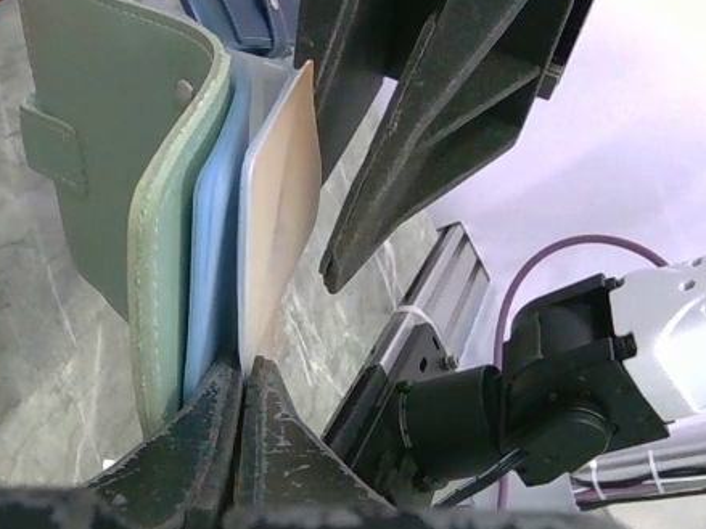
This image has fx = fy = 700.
Of the two, point (446, 126) and point (245, 430), the one nearest the camera is point (245, 430).
Seen from the camera, point (410, 198) lies at a depth of 184 millimetres.
In camera coordinates, point (287, 457) has a depth of 89 millimetres.
Comparing point (562, 7) with point (692, 373), the nearer to the camera is point (562, 7).
Point (484, 357) is at a depth of 616 millimetres.
Measured point to point, point (692, 373) and point (484, 357) are 283 millimetres apart.
Point (446, 126) and point (562, 7) are 39 millimetres apart.
The straight-line distance between point (287, 457) and point (245, 430) is 12 millimetres.
